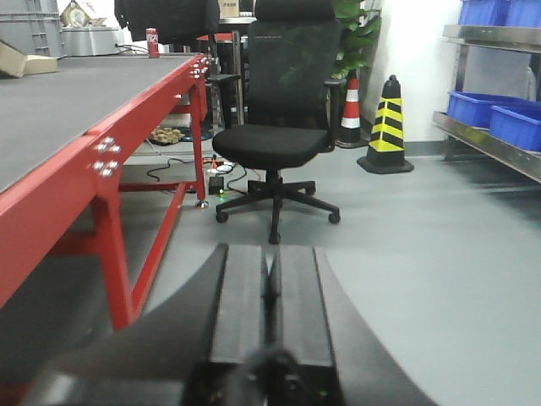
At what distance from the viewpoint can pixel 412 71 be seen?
2.78 meters

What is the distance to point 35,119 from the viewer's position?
881mm

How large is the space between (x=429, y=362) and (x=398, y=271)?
1.539ft

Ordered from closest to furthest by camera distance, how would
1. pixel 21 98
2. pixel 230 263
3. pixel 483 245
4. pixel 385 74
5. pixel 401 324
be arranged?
1. pixel 230 263
2. pixel 21 98
3. pixel 401 324
4. pixel 483 245
5. pixel 385 74

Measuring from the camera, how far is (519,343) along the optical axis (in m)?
1.31

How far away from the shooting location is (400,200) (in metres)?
2.31

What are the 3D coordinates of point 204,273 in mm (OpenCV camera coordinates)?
(-14, 22, 104)

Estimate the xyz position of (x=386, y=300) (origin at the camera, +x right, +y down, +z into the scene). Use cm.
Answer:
(45.8, 42.0, 152.3)

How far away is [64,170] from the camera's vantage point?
25.19 inches

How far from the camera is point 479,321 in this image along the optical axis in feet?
4.63

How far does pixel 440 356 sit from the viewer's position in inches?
50.12

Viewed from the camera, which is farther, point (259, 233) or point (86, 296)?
point (259, 233)

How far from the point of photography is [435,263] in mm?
1737

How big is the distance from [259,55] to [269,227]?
86.0 cm

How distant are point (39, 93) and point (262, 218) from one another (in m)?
1.24

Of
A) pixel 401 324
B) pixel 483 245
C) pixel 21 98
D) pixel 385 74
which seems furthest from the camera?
pixel 385 74

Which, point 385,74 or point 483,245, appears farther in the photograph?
point 385,74

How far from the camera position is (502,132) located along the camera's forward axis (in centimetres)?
220.3

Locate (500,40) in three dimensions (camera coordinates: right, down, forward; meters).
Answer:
(1.204, -0.726, 2.108)

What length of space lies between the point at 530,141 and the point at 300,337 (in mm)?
2320

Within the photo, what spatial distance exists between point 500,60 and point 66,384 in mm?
3211

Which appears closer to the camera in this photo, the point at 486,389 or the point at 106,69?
the point at 486,389

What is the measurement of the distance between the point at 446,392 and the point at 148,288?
0.96 metres
